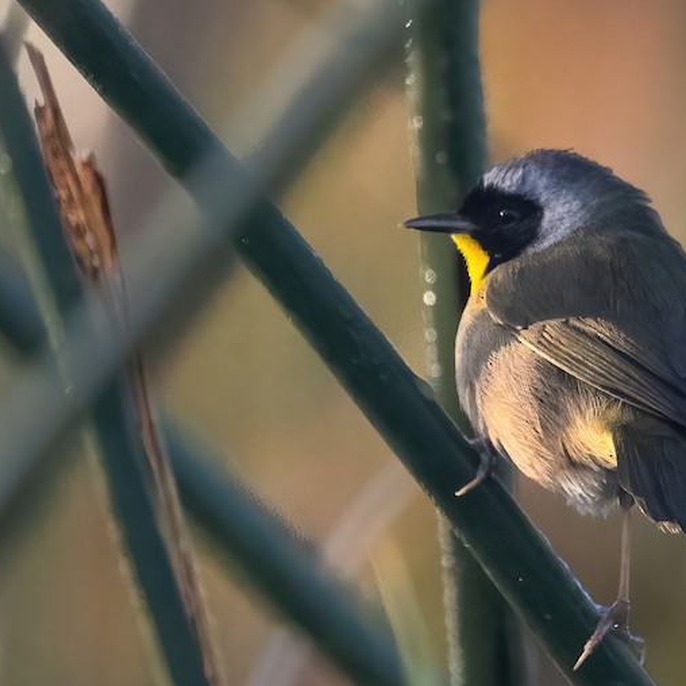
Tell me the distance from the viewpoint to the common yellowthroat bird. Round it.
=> approx. 52 cm
